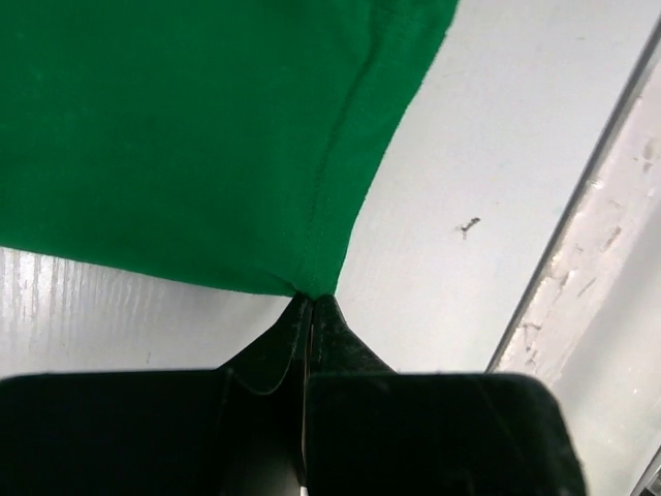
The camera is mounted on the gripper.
Input: Give me the depth of the spot at pixel (193,225). (Unit: inches)
Output: around 5.7 in
Input: Could you check which is nearer to the camera, the spot at pixel (501,214) or the spot at pixel (210,47)?
Output: the spot at pixel (210,47)
Input: what depth is the spot at pixel (5,147) at
(Unit: inches)
Output: around 4.5 in
Input: Quick one: depth of the spot at pixel (245,20)? (Unit: inches)
Output: around 4.9 in
Input: Does the spot at pixel (365,257) lie farther from the camera than the spot at pixel (154,121)?
Output: yes
Input: Distance between the spot at pixel (193,225) and the spot at pixel (365,257) please
(Unit: inches)
Output: around 3.1 in
Input: How far from the spot at pixel (5,147) is the spot at pixel (245,20)? (Unit: inches)
Output: around 3.1 in
Input: what is distance between the spot at pixel (154,121) and the spot at pixel (501,214)
(Unit: inches)
Output: around 6.9 in
